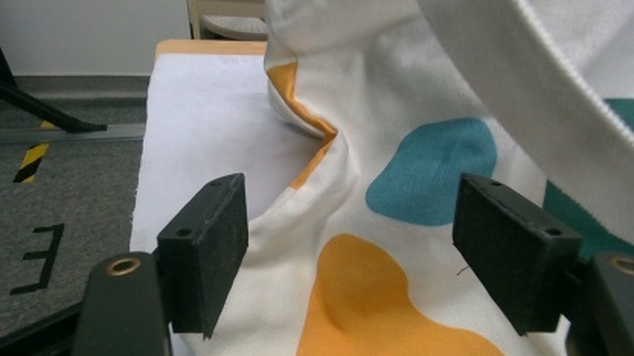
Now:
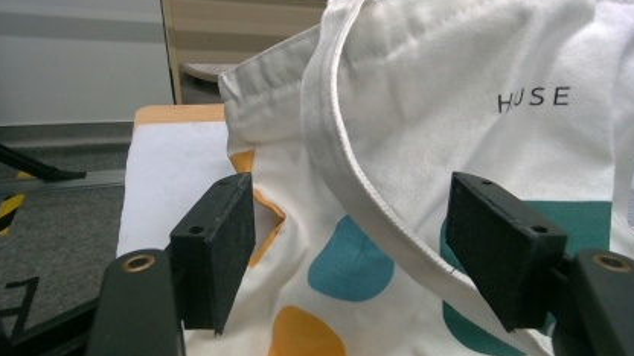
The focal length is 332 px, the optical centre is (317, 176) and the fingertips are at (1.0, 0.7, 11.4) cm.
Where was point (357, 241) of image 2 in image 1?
[435, 154]
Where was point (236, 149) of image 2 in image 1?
[275, 62]
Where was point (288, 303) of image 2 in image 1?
[340, 231]
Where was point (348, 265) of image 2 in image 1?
[425, 180]
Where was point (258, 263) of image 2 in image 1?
[304, 185]
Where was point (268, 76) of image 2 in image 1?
out of view
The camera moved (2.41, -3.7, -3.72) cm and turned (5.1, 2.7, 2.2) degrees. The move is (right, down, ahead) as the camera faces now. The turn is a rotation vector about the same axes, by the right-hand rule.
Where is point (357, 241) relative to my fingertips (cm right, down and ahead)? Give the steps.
In image 1: (435, 154)
Lens distortion: small
Corrected for the turn = (435, 154) rotated by (-5.1, -2.7, -2.2) degrees = (417, 180)
Parallax in y = 180 - 241 = -61 px
Pixels from centre = 180 - 176 = 4 px
Depth = (focal length × move down - pixels from centre × move ahead) / parallax = (332 × (-3.7) - 4 × (-3.72)) / (-61) = (-1228.4 - (-14.88)) / (-61) = -1213.52 / (-61) = 19.9 cm
Right of the camera = (x - centre x) × depth / focal length = (357 - 317) × 19.9 / 332 = 2.4 cm
Down from the camera = (y - centre y) × depth / focal length = (241 - 176) × 19.9 / 332 = 3.9 cm
From the fingertips = (right, down, depth) - fingertips = (2.4, 3.9, 19.9) - (1.0, 0.7, 11.4) = (1.4, 3.2, 8.5) cm
Between the fingers? no
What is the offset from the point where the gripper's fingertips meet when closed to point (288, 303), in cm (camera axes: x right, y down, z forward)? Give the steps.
In image 1: (340, 231)
Lens distortion: small
Corrected for the turn = (340, 231) rotated by (-5.1, -2.7, -2.2) degrees = (327, 261)
Parallax in y = 261 - 303 = -42 px
Pixels from centre = 261 - 176 = 85 px
Depth = (focal length × move down - pixels from centre × move ahead) / parallax = (332 × (-3.7) - 85 × (-3.72)) / (-42) = (-1228.4 - (-316.2)) / (-42) = -912.2 / (-42) = 21.7 cm
Right of the camera = (x - centre x) × depth / focal length = (288 - 317) × 21.7 / 332 = -1.9 cm
Down from the camera = (y - centre y) × depth / focal length = (303 - 176) × 21.7 / 332 = 8.3 cm
From the fingertips = (right, down, depth) - fingertips = (-1.9, 8.3, 21.7) - (1.0, 0.7, 11.4) = (-2.9, 7.6, 10.3) cm
Between the fingers? no
